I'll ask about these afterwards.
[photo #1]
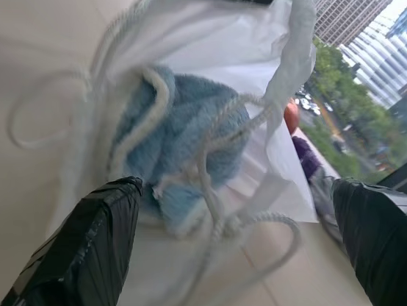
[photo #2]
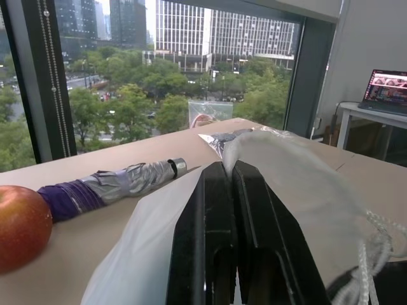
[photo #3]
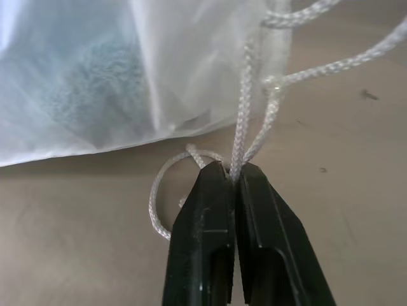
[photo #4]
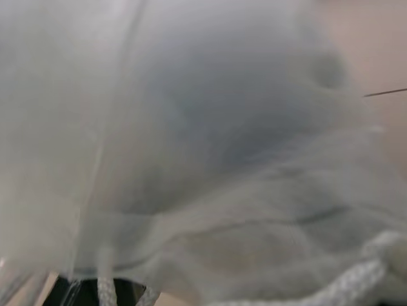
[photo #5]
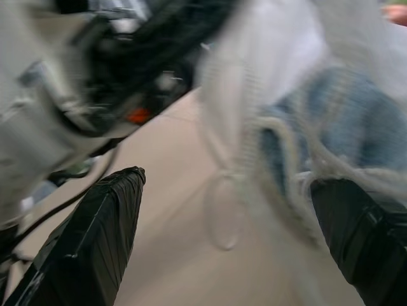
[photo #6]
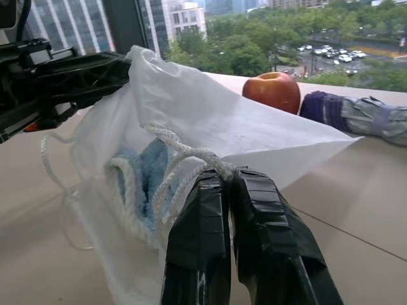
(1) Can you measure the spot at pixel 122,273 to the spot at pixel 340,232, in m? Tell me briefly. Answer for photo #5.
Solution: Looks like 0.068m.
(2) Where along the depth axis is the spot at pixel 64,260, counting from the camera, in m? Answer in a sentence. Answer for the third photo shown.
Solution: The spot at pixel 64,260 sits about 0.096m away.
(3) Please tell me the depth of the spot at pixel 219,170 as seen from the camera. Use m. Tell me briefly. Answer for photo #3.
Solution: 0.080m or so.
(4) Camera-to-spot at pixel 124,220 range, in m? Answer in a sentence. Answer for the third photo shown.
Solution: Its depth is about 0.102m.
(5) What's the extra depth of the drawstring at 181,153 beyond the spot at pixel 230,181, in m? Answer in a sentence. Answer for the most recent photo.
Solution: The gap is 0.026m.
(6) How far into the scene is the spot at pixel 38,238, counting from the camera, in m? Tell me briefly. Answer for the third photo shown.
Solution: Approximately 0.101m.
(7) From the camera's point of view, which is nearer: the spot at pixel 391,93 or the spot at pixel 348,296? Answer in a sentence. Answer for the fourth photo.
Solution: The spot at pixel 348,296 is closest.
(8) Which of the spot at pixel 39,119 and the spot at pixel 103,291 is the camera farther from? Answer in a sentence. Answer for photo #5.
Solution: The farther one is the spot at pixel 39,119.
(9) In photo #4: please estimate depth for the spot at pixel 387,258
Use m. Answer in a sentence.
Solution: I'd say 0.110m.
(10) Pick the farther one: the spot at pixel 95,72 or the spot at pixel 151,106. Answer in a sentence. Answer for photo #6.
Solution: I think the spot at pixel 95,72.
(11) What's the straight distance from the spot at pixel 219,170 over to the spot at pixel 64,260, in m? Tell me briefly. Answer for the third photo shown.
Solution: About 0.071m apart.
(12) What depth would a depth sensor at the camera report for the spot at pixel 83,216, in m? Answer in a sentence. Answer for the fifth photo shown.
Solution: The camera is 0.063m from the spot at pixel 83,216.
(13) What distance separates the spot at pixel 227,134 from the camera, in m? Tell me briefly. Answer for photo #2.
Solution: Depth: 0.584m.
